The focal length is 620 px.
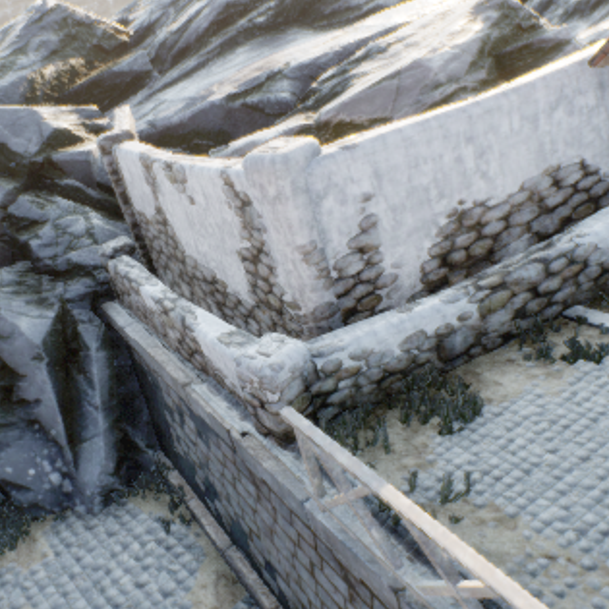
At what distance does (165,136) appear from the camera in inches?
629

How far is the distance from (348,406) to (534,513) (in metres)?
2.31

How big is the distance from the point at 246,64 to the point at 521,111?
10.8 meters

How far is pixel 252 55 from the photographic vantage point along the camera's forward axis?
17918 millimetres

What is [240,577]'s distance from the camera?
9690mm

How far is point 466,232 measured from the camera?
813 cm

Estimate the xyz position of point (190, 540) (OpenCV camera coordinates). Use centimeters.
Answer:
(-208, 414, 1098)

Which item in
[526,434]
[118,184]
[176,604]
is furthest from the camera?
[118,184]

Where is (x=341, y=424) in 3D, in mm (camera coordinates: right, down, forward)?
(370, 1360, 7349)

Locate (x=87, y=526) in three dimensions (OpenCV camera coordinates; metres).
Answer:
(-4.25, 4.30, 11.77)

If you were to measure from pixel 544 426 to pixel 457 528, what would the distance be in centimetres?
162

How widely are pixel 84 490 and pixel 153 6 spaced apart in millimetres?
18422

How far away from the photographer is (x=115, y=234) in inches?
519

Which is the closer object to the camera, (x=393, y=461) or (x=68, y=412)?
(x=393, y=461)

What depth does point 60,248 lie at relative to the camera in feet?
41.9

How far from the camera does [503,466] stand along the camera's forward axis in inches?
260

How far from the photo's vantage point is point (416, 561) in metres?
5.81

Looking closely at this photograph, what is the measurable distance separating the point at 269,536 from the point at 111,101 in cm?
1557

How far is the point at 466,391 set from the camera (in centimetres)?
772

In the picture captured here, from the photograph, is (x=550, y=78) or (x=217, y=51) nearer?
(x=550, y=78)

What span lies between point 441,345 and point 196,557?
5.85 meters

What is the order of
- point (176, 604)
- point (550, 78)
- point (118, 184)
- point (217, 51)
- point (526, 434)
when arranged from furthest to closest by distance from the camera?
point (217, 51), point (118, 184), point (176, 604), point (550, 78), point (526, 434)

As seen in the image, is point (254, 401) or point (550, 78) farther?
point (550, 78)
